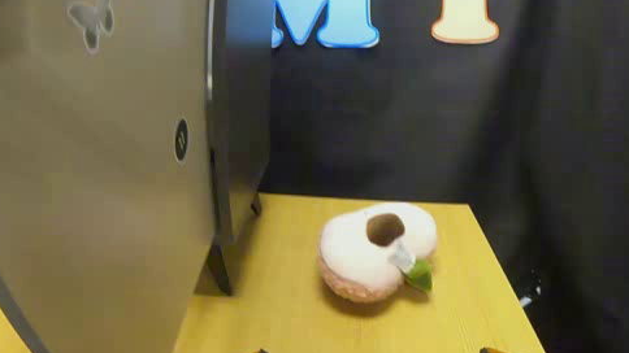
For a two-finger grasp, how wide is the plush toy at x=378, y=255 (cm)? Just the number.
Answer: 16.2
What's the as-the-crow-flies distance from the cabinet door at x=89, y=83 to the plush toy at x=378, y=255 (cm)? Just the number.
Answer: 40.6
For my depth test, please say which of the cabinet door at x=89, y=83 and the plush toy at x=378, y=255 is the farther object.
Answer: plush toy
